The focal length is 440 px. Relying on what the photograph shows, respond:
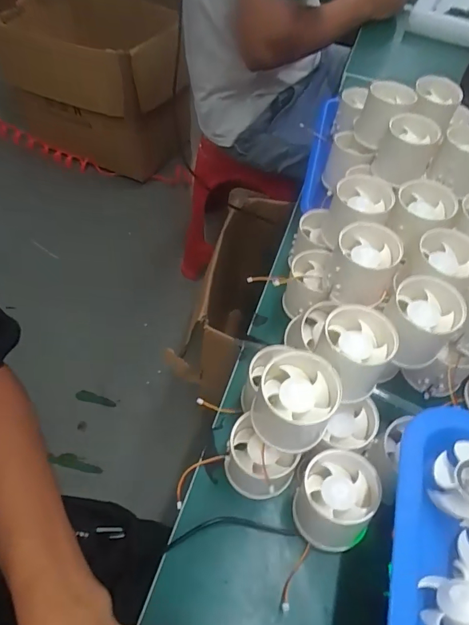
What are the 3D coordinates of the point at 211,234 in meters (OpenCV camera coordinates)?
(-0.080, -0.268, 1.529)

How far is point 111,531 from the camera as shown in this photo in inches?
18.00

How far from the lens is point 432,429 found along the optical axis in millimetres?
271

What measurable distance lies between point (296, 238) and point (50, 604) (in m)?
0.36

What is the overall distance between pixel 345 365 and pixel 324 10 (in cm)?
67.7

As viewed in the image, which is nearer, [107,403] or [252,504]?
[252,504]

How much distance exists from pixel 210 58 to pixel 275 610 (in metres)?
0.89

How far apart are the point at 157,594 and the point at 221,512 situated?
68mm

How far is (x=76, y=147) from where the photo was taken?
5.048 feet

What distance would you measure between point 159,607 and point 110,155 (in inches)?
58.60

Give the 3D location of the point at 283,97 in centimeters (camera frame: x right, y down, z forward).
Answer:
(9.7, -42.5, 89.4)

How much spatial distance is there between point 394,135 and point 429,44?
0.50m

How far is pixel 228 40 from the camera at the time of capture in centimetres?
80.2

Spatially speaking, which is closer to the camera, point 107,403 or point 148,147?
point 107,403

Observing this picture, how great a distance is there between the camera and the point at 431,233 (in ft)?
1.18

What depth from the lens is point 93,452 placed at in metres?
1.08

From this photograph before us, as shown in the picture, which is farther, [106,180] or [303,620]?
[106,180]

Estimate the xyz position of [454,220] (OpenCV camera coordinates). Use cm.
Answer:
(18.6, -7.7, 37.2)

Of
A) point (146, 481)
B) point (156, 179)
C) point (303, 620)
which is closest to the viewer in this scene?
point (303, 620)

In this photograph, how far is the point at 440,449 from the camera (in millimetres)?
269

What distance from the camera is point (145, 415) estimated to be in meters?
1.11

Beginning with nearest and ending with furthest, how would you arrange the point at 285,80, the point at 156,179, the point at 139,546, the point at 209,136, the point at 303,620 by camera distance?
the point at 303,620, the point at 139,546, the point at 285,80, the point at 209,136, the point at 156,179

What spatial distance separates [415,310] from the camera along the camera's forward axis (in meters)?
0.33
